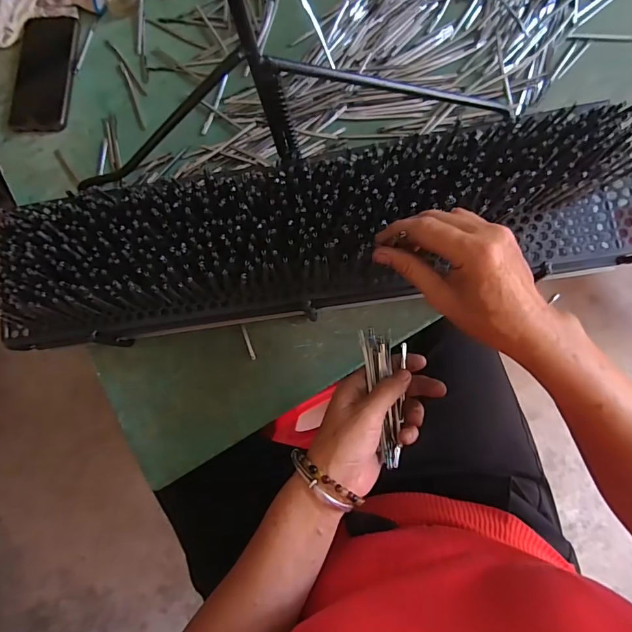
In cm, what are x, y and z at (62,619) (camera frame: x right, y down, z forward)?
(-65.5, 78.2, 106.7)

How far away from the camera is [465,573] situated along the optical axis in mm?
289

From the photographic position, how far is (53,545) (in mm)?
1182

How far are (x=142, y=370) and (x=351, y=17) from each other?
49.8 centimetres

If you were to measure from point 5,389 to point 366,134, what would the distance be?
50.21 inches

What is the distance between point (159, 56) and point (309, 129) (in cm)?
23.6

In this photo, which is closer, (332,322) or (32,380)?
(332,322)

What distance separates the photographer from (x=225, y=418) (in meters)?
0.447

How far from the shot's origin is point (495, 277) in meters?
0.251

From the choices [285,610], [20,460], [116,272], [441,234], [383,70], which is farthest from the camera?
[20,460]

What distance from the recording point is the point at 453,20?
48.2cm

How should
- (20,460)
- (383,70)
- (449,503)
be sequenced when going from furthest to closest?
(20,460), (383,70), (449,503)

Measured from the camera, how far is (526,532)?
399 mm

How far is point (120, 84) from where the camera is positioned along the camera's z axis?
0.513 m

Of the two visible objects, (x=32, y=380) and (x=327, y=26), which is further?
(x=32, y=380)

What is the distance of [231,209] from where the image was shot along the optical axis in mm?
343

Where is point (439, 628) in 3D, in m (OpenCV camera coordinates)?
(0.073, 0.185, 0.251)

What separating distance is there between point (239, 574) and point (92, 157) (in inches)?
19.81

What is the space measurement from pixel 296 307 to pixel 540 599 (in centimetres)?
26.4

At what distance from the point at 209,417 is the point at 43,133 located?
42.9 centimetres

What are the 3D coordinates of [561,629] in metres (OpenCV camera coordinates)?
(0.135, 0.172, 0.234)

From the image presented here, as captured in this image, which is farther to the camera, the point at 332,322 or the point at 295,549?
the point at 332,322

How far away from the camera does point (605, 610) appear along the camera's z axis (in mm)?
243
